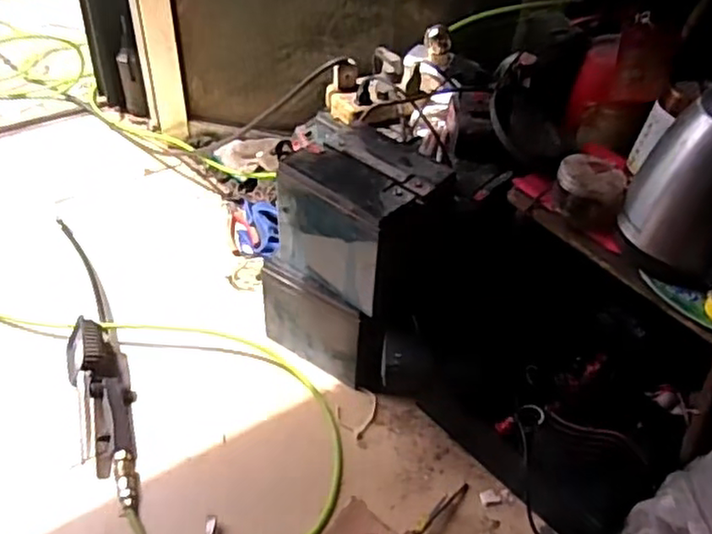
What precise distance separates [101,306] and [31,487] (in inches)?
20.42

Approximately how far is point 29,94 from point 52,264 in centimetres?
72.0

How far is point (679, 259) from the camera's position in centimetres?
80.3

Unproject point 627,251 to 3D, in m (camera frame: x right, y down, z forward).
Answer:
(0.347, -0.020, 0.856)

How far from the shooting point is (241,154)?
1.408m

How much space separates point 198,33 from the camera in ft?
4.404

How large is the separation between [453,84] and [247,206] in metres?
0.510

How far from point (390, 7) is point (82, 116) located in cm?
84.5

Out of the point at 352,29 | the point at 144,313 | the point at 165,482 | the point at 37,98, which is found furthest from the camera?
the point at 37,98

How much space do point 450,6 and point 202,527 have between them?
3.229 feet

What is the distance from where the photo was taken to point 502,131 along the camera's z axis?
94.2 cm

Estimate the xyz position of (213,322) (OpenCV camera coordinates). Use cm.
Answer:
(-24.5, 9.5, 114.8)

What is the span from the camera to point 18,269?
1.270 meters

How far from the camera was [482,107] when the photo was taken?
0.980 meters

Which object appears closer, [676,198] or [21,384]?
[676,198]

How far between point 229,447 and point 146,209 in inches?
23.39

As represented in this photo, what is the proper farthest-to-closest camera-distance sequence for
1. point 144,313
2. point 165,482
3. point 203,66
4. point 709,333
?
point 203,66, point 144,313, point 165,482, point 709,333

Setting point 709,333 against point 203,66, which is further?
point 203,66

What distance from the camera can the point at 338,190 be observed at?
836mm

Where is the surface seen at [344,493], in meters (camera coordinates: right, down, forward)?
(-0.016, 0.310, 0.912)

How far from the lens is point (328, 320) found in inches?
39.06

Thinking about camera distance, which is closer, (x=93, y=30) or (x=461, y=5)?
(x=461, y=5)

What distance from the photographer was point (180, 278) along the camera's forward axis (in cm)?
121.0
